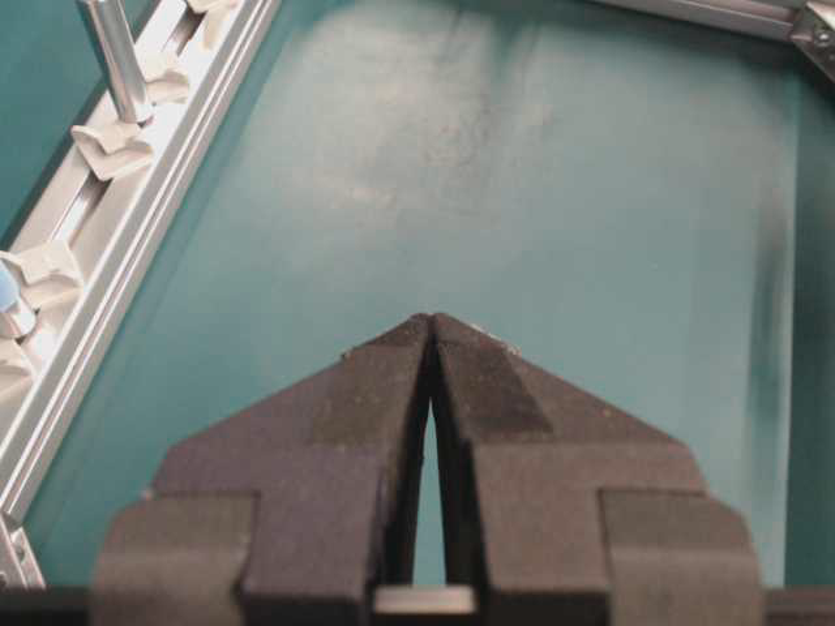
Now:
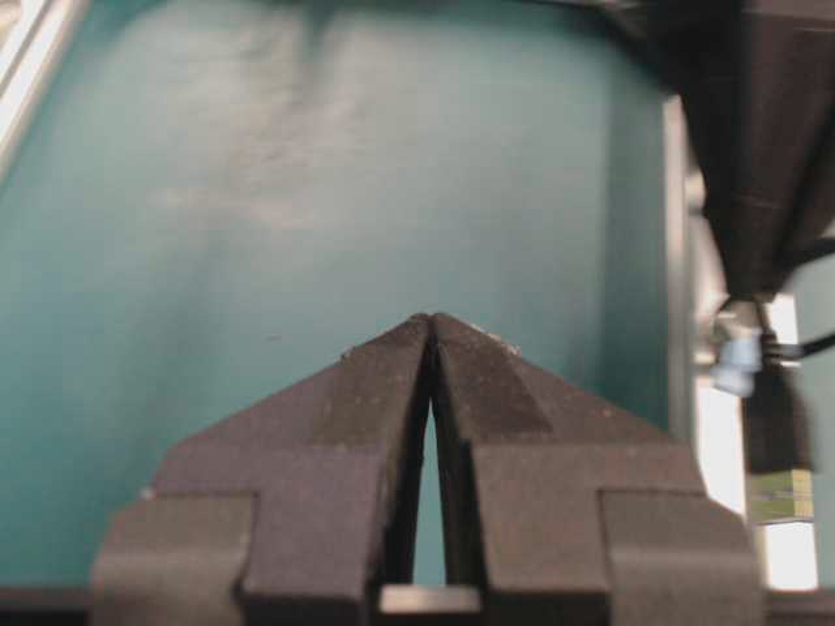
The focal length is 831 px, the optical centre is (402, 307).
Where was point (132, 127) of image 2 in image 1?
[323, 121]
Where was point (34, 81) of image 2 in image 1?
[234, 68]
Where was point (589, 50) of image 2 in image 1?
[778, 83]
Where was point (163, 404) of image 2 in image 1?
hidden
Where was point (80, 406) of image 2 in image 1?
[268, 391]
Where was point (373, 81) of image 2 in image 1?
[560, 96]
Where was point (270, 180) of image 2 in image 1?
[457, 186]
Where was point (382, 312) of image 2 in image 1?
[567, 329]
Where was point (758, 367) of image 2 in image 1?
out of view
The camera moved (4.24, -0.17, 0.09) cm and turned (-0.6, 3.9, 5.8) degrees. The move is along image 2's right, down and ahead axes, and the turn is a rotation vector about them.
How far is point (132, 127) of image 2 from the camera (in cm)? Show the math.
In image 1: (323, 121)
Lens distortion: small
Without the rotation = (323, 121) rotated by (0.6, -3.9, -5.8) degrees = (246, 122)
Disparity in x = 246 - 132 = 114 px
Pixels from centre = 246 - 402 = -156 px
Depth = (focal length * move right - pixels from centre * move ahead) / disparity = (831 * 4.24 - (-156) * 0.09) / 114 = (3523.44 - (-14.04)) / 114 = 3537.48 / 114 = 31.0 cm
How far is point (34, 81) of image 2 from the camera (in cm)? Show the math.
In image 1: (234, 68)
Lens distortion: small
Without the rotation = (234, 68) rotated by (0.6, -3.9, -5.8) degrees = (149, 76)
Disparity in x = 149 - 34 = 115 px
Pixels from centre = 149 - 402 = -253 px
Depth = (focal length * move right - pixels from centre * move ahead) / disparity = (831 * 4.24 - (-253) * 0.09) / 115 = (3523.44 - (-22.77)) / 115 = 3546.21 / 115 = 30.8 cm
